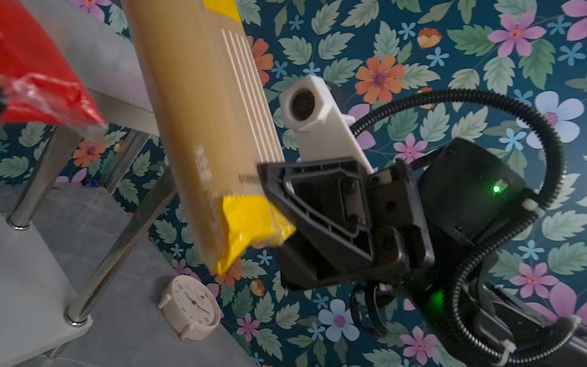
* **range to the surface at [313, 243]:** 7.5 inches
* **range the surface at [211, 31] to the surface at [375, 238]:** 5.6 inches
* **the surface at [324, 14] range from camera:** 28.5 inches
* **closest between the surface at [340, 138] and the surface at [375, 238]:** the surface at [375, 238]
* **the surface at [211, 31] observed depth:** 6.7 inches
